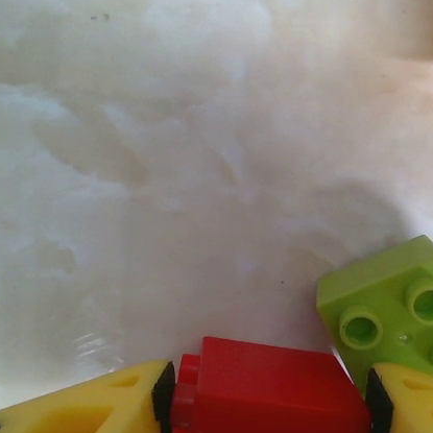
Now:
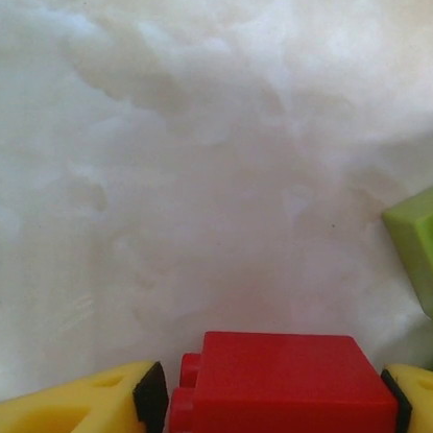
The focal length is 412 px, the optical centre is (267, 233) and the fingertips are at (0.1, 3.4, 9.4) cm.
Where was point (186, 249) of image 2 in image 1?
[148, 305]
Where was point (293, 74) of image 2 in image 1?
[244, 149]
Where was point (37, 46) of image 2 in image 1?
[12, 127]
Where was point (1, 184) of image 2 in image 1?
out of view
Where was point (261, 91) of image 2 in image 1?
[215, 163]
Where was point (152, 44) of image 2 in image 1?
[117, 125]
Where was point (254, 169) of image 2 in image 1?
[209, 233]
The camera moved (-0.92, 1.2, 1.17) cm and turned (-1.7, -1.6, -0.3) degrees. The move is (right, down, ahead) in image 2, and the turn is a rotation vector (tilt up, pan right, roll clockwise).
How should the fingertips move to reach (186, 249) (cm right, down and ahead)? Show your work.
Match in image 1: (148, 305)
Lens distortion: small
With the camera's turn undone = (148, 305) rotated by (1.7, 1.6, 0.3) degrees = (161, 291)
Disparity in y = 291 - 249 = 42 px
Pixels from centre = 291 - 233 = 58 px
Depth = (focal length * move down - pixels from centre * move ahead) / disparity = (412 * 1.2 - 58 * 1.17) / 42 = (494.4 - 67.86) / 42 = 426.54 / 42 = 10.2 cm
Right of the camera = (x - centre x) * depth / focal length = (186 - 267) * 10.2 / 412 = -2.0 cm
Down from the camera = (y - centre y) * depth / focal length = (249 - 233) * 10.2 / 412 = 0.4 cm
Offset = (right, down, depth) - fingertips = (-2.0, 0.4, 10.2) - (0.1, 3.4, 9.4) = (-2.1, -3.0, 0.8) cm
Between the fingers? no
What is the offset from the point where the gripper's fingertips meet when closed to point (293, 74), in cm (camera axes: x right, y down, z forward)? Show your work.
Match in image 1: (244, 149)
Lens distortion: small
With the camera's turn undone = (244, 149) rotated by (1.7, 1.6, 0.3) degrees = (256, 136)
Disparity in y = 136 - 74 = 62 px
Pixels from centre = 136 - 233 = -97 px
Depth = (focal length * move down - pixels from centre * move ahead) / disparity = (412 * 1.2 - (-97) * 1.17) / 62 = (494.4 - (-113.49)) / 62 = 607.89 / 62 = 9.8 cm
Right of the camera = (x - centre x) * depth / focal length = (293 - 267) * 9.8 / 412 = 0.6 cm
Down from the camera = (y - centre y) * depth / focal length = (74 - 233) * 9.8 / 412 = -3.8 cm
Offset = (right, down, depth) - fingertips = (0.6, -3.8, 9.8) - (0.1, 3.4, 9.4) = (0.5, -7.2, 0.4) cm
Between the fingers? no
